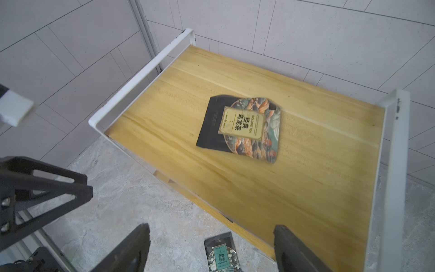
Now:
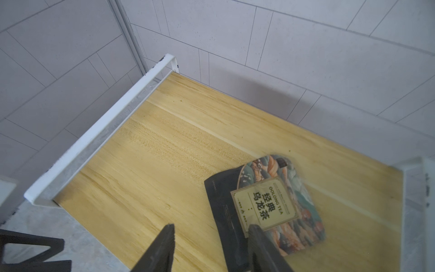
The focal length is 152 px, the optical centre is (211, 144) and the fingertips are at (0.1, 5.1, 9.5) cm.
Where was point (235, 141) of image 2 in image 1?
[243, 91]
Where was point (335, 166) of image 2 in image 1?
[326, 106]
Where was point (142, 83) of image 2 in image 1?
[168, 49]
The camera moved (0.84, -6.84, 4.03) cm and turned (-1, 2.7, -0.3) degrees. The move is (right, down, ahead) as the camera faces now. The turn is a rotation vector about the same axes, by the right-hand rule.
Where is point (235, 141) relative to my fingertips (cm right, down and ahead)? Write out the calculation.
In image 1: (243, 91)
Lens distortion: small, but non-square pixels can throw off triangulation
Estimated depth: about 17.2 cm
Right of the camera = (x - centre x) * depth / focal length = (235 - 211) * 17.2 / 152 = 2.7 cm
Down from the camera = (y - centre y) * depth / focal length = (141 - 144) * 17.2 / 152 = -0.3 cm
From the fingertips = (right, down, depth) - fingertips = (2.7, -0.3, 17.2) - (0.1, 5.1, 9.5) = (2.6, -5.4, 7.7) cm
Between the fingers? no
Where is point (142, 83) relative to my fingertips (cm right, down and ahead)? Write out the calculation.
In image 1: (168, 49)
Lens distortion: small, but non-square pixels can throw off triangulation
Estimated depth: about 18.0 cm
Right of the camera: about -8.0 cm
Down from the camera: about -6.7 cm
From the fingertips = (right, down, depth) - fingertips = (-8.0, -6.7, 18.0) - (0.1, 5.1, 9.5) = (-8.1, -11.8, 8.5) cm
Between the fingers? no
